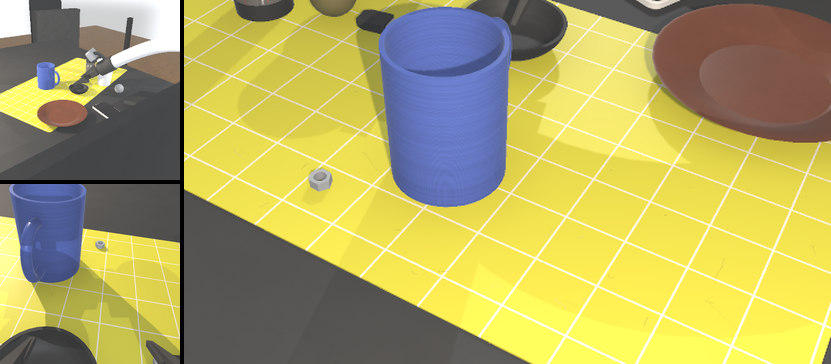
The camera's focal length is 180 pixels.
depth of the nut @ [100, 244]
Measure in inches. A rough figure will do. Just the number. 11
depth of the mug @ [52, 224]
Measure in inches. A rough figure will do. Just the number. 6
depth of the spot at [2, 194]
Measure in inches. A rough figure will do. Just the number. 16
